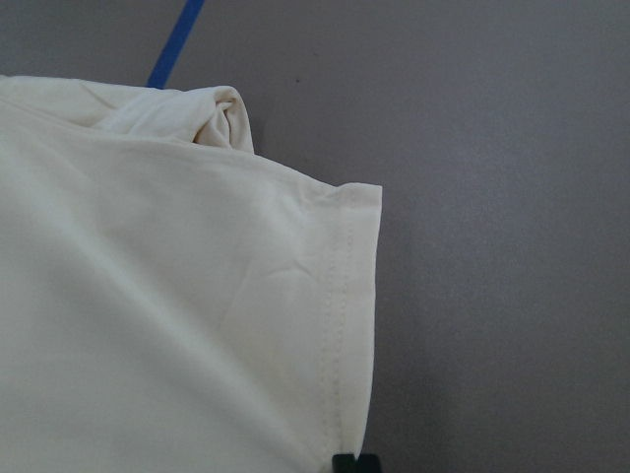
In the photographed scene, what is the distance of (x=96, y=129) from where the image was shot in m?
0.221

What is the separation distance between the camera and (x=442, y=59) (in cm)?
25.4

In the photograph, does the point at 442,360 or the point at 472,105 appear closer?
the point at 442,360

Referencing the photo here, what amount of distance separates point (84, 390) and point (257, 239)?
0.295 ft

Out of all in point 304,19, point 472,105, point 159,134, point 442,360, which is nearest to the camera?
point 442,360

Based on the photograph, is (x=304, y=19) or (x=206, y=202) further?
(x=304, y=19)

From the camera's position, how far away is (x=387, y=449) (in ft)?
0.580

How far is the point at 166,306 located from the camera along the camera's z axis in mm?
186

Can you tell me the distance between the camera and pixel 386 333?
0.638 ft

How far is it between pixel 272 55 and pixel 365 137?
74 mm

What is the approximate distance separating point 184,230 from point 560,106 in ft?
0.668

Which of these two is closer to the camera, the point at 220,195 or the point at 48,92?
the point at 220,195

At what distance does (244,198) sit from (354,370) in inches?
3.45

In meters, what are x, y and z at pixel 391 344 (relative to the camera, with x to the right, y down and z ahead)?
(0.032, 0.046, 0.193)

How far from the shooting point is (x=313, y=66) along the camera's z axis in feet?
0.826

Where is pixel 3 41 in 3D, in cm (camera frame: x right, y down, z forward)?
(-17.8, -11.0, 25.8)

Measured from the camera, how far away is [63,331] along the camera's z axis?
0.606ft

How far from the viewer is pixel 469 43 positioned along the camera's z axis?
25.9cm

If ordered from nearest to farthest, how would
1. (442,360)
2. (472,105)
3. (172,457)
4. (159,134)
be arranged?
1. (172,457)
2. (442,360)
3. (159,134)
4. (472,105)

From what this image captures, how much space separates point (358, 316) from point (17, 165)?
0.166 metres

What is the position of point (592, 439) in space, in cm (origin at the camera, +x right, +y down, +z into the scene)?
(10.9, 8.0, 17.9)

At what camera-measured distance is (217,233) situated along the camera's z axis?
200 millimetres

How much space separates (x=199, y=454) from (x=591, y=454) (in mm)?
151
